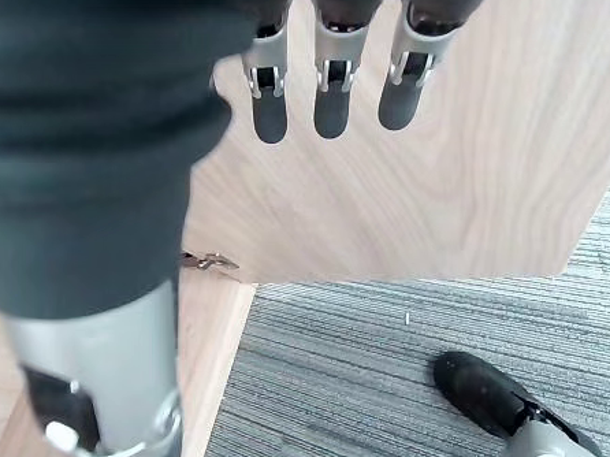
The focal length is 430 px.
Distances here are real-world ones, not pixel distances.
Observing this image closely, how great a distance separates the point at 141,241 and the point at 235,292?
0.661 meters

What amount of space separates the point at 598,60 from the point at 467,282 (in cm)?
48.1

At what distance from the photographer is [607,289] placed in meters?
0.592

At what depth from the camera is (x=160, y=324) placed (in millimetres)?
65

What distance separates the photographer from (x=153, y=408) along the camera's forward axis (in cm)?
6.9

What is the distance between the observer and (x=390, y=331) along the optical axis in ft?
2.082

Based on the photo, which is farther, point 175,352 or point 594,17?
point 594,17

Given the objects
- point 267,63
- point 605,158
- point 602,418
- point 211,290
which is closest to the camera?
point 267,63

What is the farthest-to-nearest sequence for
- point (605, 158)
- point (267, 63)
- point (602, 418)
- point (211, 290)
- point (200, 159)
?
point (211, 290)
point (602, 418)
point (605, 158)
point (267, 63)
point (200, 159)

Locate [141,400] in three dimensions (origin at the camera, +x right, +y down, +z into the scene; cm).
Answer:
(-2.7, 2.8, 6.7)

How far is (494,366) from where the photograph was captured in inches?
22.84

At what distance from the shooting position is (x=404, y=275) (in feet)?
2.001

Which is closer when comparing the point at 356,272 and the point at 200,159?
the point at 200,159

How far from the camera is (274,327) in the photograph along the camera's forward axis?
2.234ft

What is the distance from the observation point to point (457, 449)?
54.8 cm

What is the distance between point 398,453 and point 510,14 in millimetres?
530

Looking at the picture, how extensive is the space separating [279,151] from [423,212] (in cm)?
14.1

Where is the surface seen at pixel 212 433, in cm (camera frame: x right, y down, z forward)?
(-13.8, 30.9, 62.6)

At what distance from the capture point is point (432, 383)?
0.591 meters

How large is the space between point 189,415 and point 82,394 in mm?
611

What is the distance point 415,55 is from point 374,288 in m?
0.554

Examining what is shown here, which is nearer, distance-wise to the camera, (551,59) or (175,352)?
(175,352)

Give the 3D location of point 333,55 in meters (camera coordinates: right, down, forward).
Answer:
(0.009, -0.057, 0.149)
